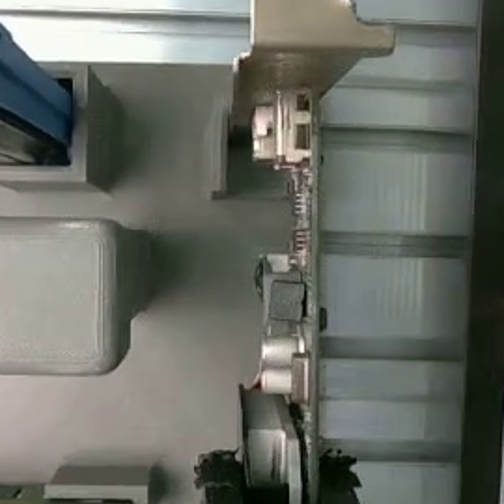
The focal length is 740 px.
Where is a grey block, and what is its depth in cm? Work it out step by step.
Pixel: (56, 288)
Opposite edges: (56, 219), (56, 374)
Size in the image = 374 - 219 = 155 px
Real size ~ 2.8 cm
Depth = focal length * real size / size in the image = 740 * 2.8 / 155 = 13.4 cm
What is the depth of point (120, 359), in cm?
13.7
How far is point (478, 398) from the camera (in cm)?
26.4
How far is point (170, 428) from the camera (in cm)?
27.4
